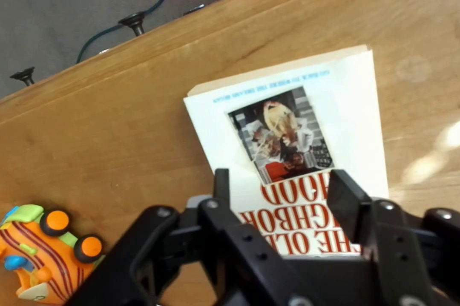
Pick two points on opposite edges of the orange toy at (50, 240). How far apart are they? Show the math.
Physical span ≈ 8.8 cm
Opposite edges: (19, 282), (69, 216)
Apparent span = √((69 − 19)² + (282 − 216)²) = 83 px
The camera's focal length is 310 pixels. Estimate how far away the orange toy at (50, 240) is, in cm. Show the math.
Depth = focal length × physical span / apparent span = 310 × 8.8 / 83 = 32.9 cm
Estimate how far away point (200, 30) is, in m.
0.193
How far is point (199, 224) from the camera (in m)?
0.119
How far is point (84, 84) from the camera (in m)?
0.239
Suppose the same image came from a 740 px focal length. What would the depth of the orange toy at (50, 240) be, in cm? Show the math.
Depth = focal length × physical span / apparent span = 740 × 8.8 / 83 = 78.5 cm
